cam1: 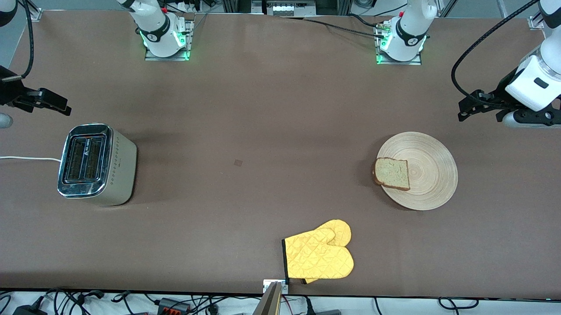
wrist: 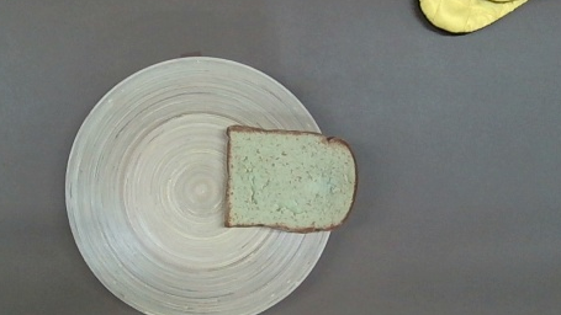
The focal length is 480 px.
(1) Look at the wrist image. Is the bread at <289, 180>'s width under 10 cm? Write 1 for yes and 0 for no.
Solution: 0
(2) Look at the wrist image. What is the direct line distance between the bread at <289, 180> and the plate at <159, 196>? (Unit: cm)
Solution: 15.3 cm
